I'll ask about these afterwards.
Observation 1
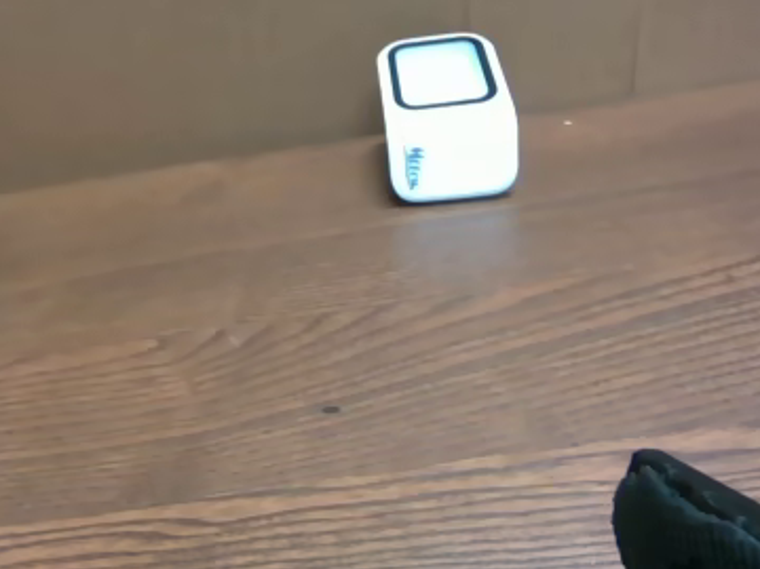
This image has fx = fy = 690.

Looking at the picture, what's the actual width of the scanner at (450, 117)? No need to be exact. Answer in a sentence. The physical width of the scanner at (450, 117) comes out to 0.09 m.
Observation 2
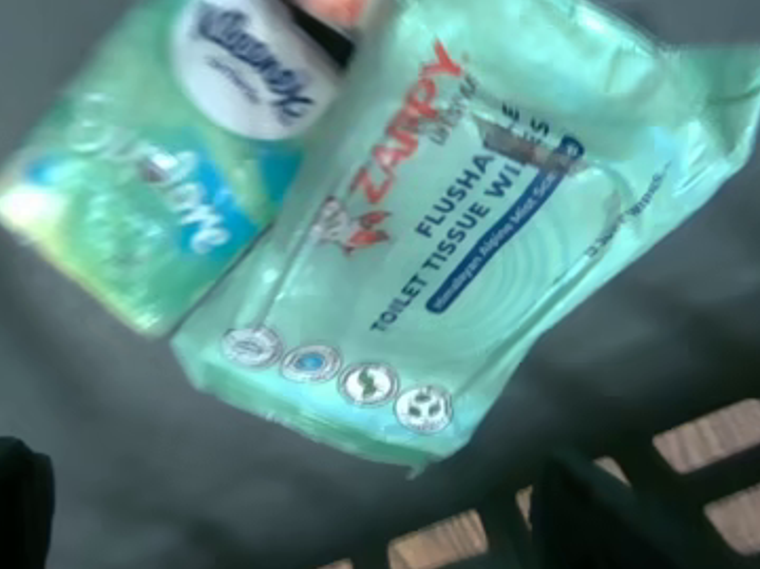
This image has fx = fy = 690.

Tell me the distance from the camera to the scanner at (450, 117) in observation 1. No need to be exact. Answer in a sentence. The scanner at (450, 117) in observation 1 appears at a camera distance of 0.48 m.
